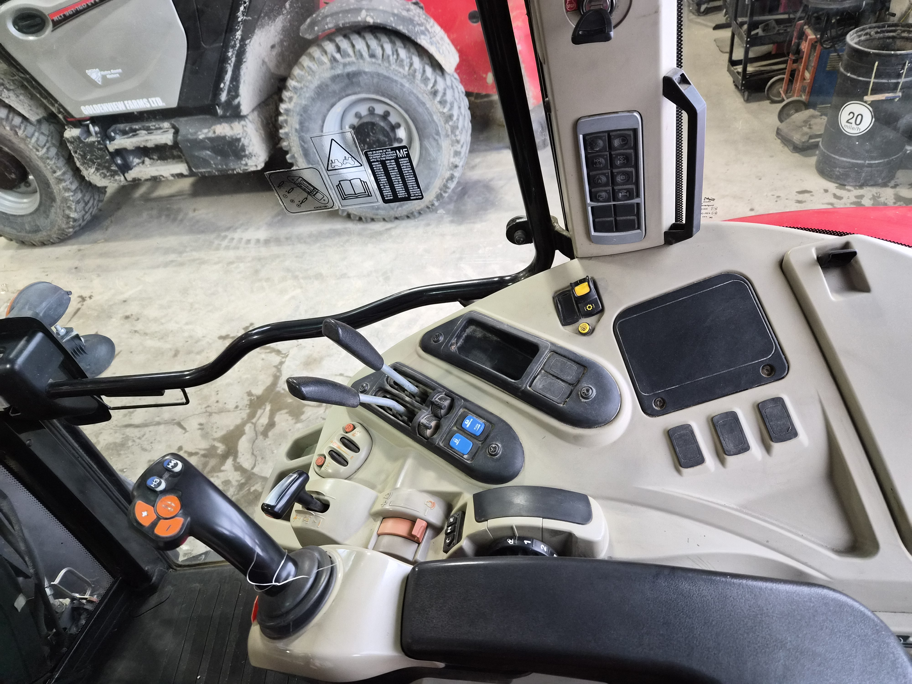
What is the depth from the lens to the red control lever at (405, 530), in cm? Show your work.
Edges: (380, 523), (425, 532)
Real span parallel to the image plane ≈ 4.4 cm
Span in the image = √((425 - 380)² + (532 - 523)²) = 46 px
Focal length ≈ 610 px
Depth = focal length × real span / span in the image = 610 × 4.4 / 46 = 58.3 cm
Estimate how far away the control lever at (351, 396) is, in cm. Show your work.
Edges: (288, 390), (405, 408)
Real span parallel to the image plane ≈ 13.0 cm
Span in the image = √((405 - 288)² + (408 - 390)²) = 118 px
Depth = focal length × real span / span in the image = 610 × 13.0 / 118 = 67.2 cm
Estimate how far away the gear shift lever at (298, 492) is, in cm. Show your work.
Edges: (261, 509), (309, 476)
Real span parallel to the image plane ≈ 5.7 cm
Span in the image = √((309 - 261)² + (509 - 476)²) = 58 px
Depth = focal length × real span / span in the image = 610 × 5.7 / 58 = 59.9 cm
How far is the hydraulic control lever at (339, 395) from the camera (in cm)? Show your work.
Edges: (287, 387), (401, 405)
Real span parallel to the image plane ≈ 12.7 cm
Span in the image = √((401 - 287)² + (405 - 387)²) = 115 px
Depth = focal length × real span / span in the image = 610 × 12.7 / 115 = 67.4 cm
